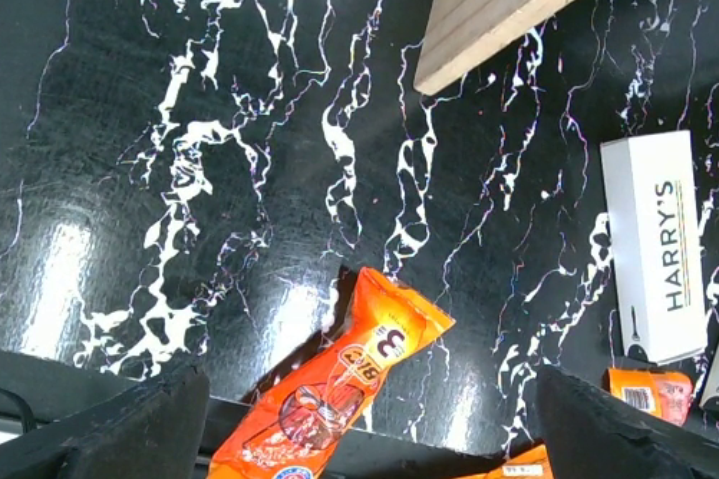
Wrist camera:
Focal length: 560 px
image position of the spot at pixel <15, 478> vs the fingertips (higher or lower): lower
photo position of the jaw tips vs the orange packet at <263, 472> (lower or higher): higher
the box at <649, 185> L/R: right
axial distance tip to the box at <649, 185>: 24.3cm
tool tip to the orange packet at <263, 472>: 20.6cm
